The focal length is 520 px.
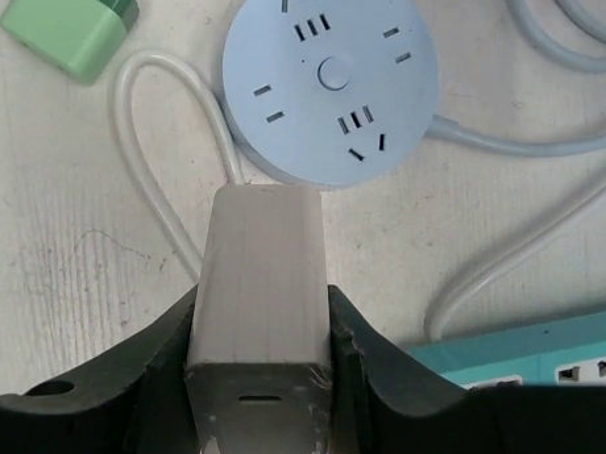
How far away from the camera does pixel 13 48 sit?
0.768 ft

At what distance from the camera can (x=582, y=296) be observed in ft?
0.942

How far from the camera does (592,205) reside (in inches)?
10.96

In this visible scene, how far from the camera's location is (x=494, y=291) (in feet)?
0.910

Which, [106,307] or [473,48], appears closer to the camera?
[106,307]

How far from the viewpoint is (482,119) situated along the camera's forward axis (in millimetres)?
276

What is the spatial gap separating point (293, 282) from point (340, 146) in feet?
0.434

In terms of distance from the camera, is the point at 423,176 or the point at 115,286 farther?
the point at 423,176

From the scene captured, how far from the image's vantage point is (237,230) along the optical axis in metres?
0.122

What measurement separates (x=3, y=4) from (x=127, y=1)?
0.207ft

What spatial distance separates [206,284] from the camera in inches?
4.37

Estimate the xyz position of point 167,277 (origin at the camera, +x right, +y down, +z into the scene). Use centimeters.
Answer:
(-6.5, 2.4, 24.7)

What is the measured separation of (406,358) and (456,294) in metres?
0.192

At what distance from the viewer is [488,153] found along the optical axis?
27.7 centimetres

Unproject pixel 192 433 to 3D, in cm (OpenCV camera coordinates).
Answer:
(-2.4, 4.5, 11.1)

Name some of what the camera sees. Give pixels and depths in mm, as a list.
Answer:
- white block-shaped plug [264,258]: 115 mm
- round pale-blue socket hub [328,73]: 231 mm

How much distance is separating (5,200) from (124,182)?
54mm

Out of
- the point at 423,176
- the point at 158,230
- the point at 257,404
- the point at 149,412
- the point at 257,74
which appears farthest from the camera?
the point at 423,176
